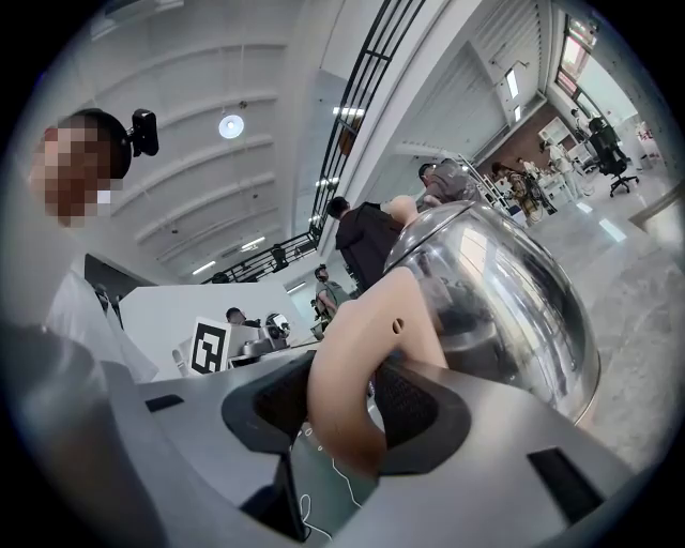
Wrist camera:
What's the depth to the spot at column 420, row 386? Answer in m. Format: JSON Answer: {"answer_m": 0.07}
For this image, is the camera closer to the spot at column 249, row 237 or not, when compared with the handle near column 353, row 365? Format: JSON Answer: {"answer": false}
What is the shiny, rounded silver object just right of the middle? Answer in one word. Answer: Kettle
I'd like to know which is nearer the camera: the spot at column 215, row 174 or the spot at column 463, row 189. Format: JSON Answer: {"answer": "spot at column 463, row 189"}
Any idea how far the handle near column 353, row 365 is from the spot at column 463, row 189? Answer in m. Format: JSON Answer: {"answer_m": 1.55}
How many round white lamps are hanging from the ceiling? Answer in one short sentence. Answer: There is one round white lamp hanging from the ceiling.
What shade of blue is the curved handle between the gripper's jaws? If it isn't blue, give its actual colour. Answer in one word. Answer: Beige
